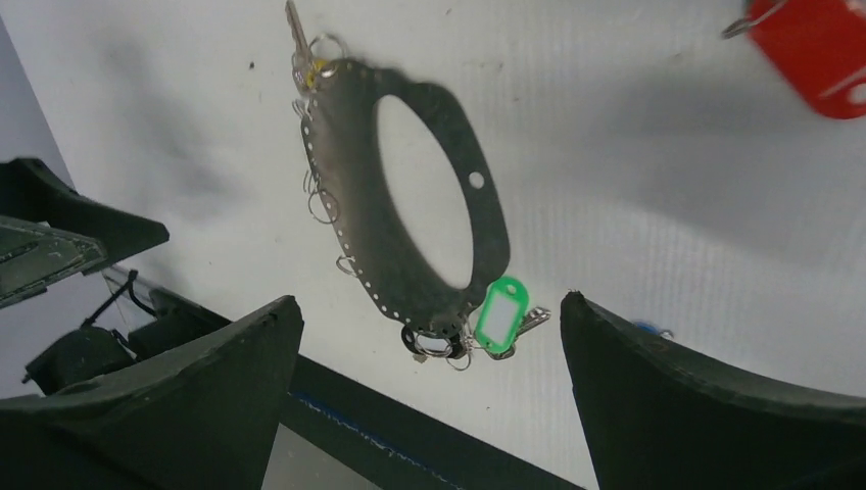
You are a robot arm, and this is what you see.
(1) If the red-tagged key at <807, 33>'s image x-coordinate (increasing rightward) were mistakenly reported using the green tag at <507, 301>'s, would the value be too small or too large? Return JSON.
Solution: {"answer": "too small"}
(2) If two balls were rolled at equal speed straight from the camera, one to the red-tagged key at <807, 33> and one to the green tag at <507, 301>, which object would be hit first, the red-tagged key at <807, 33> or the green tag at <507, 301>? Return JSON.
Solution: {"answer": "the red-tagged key"}
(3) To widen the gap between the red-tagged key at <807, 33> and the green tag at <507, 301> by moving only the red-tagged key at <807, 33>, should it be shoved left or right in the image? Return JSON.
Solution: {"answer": "right"}
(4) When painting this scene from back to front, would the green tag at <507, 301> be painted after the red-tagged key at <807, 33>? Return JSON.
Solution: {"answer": "no"}
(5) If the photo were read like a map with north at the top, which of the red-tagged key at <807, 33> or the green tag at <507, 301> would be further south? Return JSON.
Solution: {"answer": "the green tag"}
